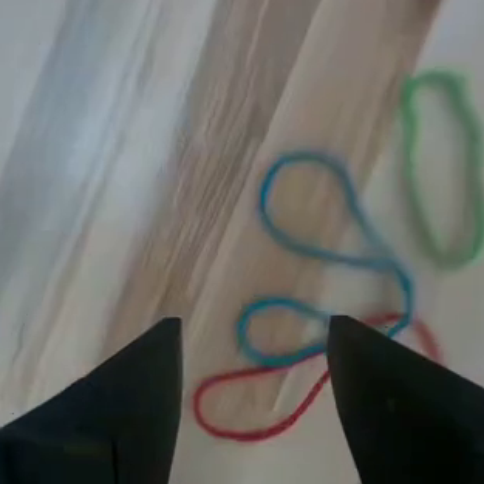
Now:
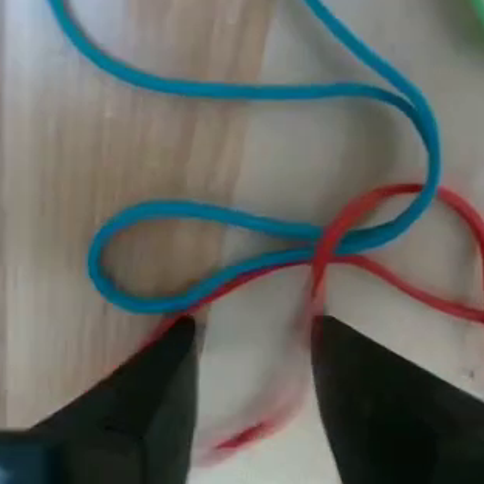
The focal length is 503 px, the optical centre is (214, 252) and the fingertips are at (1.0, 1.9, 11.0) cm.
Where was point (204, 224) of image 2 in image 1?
[297, 316]
